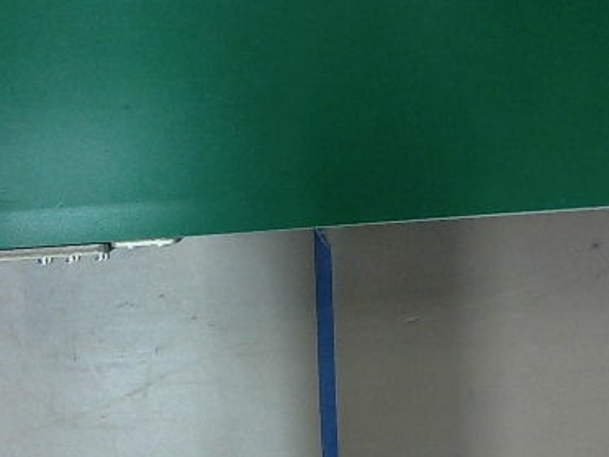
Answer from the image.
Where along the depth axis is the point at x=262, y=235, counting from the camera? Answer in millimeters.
439

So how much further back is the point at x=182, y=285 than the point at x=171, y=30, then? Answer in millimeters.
85

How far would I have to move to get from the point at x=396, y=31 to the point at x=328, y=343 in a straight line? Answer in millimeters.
186

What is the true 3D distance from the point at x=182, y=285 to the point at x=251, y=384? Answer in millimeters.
72

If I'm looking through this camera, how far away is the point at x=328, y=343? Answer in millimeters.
449

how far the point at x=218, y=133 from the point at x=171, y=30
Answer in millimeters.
52

